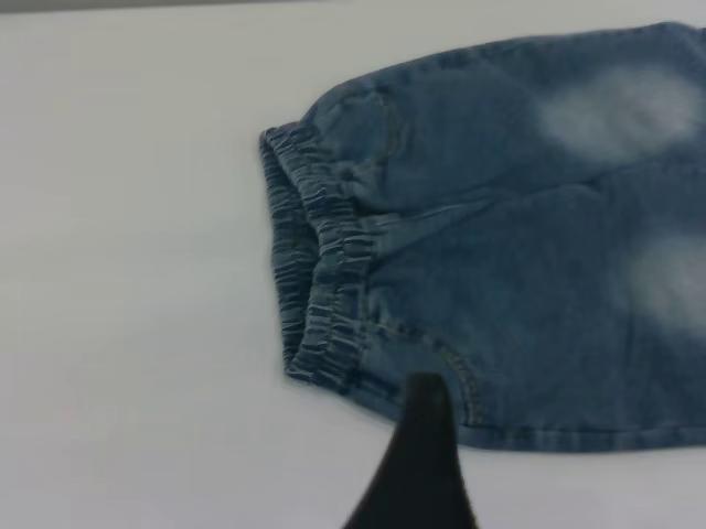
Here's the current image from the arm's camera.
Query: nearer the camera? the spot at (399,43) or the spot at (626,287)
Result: The spot at (626,287).
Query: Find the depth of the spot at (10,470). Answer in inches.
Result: Approx. 16.9 in.
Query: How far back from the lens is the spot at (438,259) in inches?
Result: Approx. 20.2 in.
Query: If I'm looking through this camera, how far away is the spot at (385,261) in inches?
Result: Approx. 19.9 in.
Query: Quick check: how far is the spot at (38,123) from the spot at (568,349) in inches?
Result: Approx. 18.0 in.
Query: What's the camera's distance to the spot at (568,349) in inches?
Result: Approx. 19.4 in.
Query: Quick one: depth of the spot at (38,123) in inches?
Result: Approx. 22.1 in.
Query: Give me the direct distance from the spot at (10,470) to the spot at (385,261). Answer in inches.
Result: Approx. 11.2 in.
